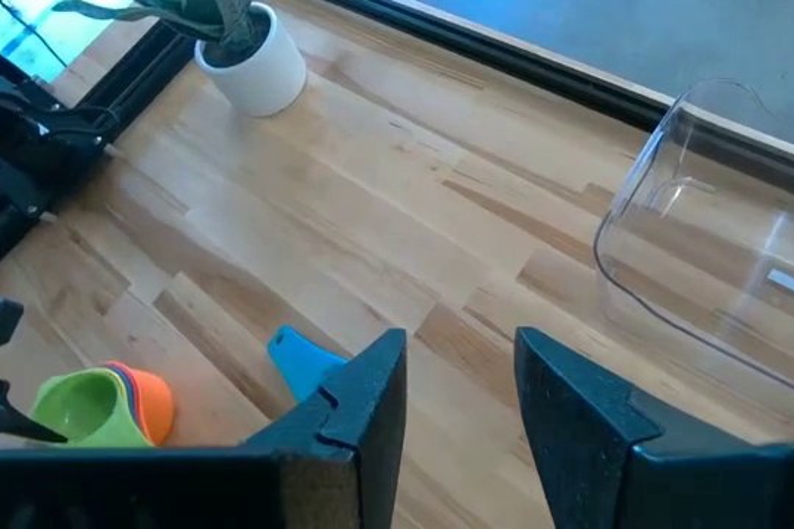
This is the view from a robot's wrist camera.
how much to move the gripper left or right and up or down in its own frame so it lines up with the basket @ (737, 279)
236 millimetres right / 84 millimetres down
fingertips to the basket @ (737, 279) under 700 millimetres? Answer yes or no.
Yes
